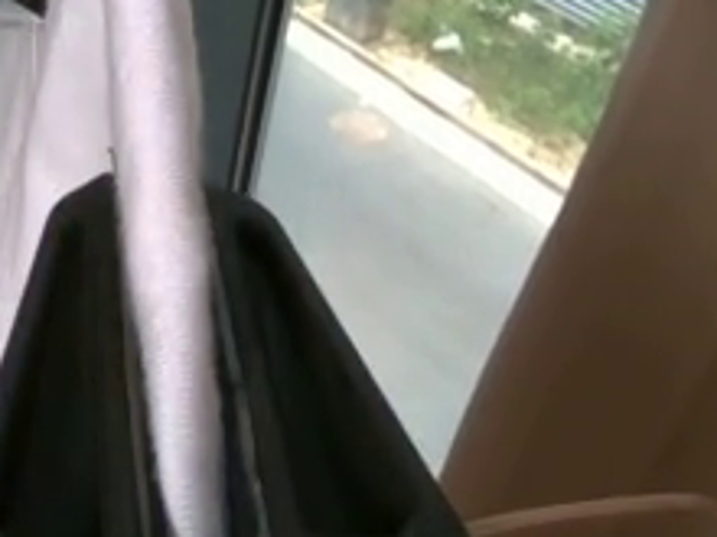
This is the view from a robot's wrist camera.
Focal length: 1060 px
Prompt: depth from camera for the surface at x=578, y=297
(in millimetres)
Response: It's roughly 741mm from the lens.

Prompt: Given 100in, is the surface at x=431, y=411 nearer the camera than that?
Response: yes

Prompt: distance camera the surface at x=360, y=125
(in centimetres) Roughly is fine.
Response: 135cm from the camera.

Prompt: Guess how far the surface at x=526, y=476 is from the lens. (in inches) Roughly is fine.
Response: 33in from the camera.

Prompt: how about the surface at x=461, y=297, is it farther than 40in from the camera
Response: yes

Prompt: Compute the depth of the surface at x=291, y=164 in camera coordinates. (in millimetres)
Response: The camera is 1467mm from the surface at x=291, y=164.

